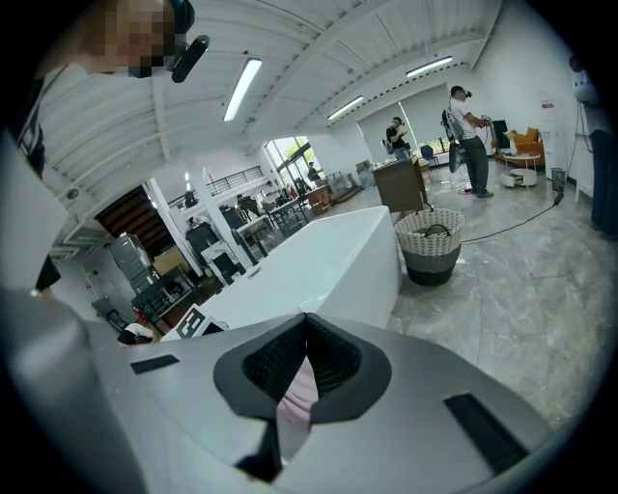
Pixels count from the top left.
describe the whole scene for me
The gripper's grey body and dark textured jaws fill the bottom of the view, with something pale pink visible between them. Beyond is a large room with a white ceiling, strip lights, a long white table and a two-tone basket. People are standing further back, and desks and equipment line the left side.
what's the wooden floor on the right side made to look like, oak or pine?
Neither, the floor there is grey, shiny and marble-look rather than wooden.
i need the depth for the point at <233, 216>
The camera is 10.2 feet from the point at <233, 216>.
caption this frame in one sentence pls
A fisheye view from a gripper shows a bright white workshop-like room with a white table, a woven basket and several people in the background.
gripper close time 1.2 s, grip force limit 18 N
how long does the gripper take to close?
The gripper close time is 1.2 s.
